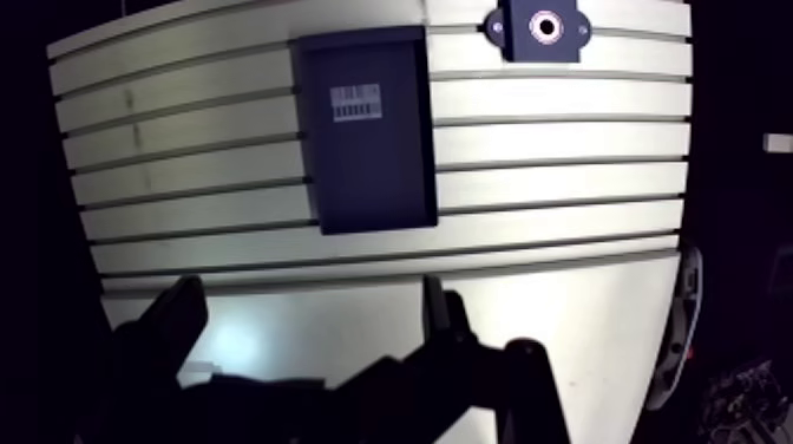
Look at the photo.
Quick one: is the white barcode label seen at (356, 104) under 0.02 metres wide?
Nope.
